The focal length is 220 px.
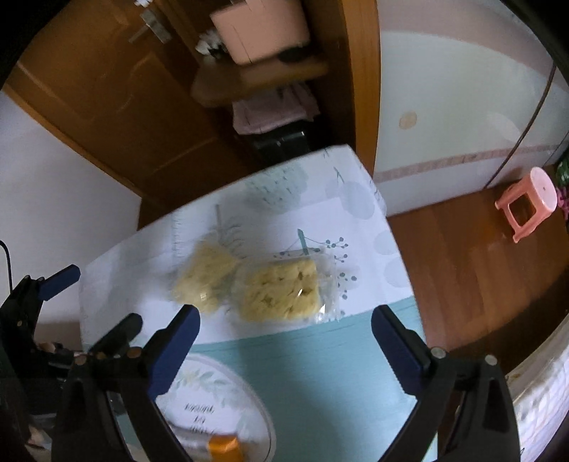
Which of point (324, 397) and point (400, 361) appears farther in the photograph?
point (324, 397)

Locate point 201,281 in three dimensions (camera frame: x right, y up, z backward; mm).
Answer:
(-90, -39, -221)

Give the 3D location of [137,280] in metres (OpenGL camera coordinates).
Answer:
(-0.246, -0.059, -0.298)

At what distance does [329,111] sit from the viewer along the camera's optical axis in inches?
19.34

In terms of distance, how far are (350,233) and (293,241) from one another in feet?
0.212

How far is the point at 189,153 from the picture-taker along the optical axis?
1.078m

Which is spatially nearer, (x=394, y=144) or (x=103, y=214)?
(x=394, y=144)

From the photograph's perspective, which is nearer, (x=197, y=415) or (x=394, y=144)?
(x=197, y=415)

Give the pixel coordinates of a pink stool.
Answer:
(526,202)

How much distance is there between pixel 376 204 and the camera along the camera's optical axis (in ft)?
0.760

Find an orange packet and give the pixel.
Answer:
[222,446]

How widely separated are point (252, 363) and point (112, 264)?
341 millimetres

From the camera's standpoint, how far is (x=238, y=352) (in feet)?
0.731

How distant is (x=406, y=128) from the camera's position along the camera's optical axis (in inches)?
15.43

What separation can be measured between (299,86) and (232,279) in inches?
26.98

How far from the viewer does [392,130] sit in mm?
400

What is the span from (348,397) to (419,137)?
563 millimetres

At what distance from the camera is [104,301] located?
313mm

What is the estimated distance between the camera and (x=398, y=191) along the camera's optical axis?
677 mm
